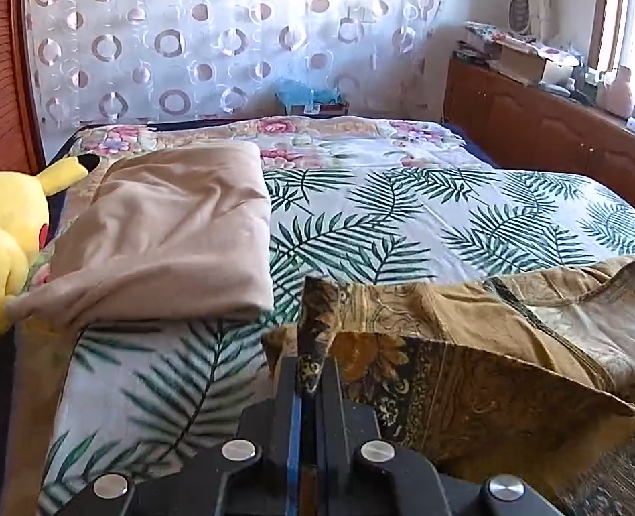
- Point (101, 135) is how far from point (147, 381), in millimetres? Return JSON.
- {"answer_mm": 1260}
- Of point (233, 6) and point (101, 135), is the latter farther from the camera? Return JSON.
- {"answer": false}
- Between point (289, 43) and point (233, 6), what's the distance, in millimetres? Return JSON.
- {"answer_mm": 343}
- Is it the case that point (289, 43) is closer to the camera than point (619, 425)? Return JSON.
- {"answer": false}
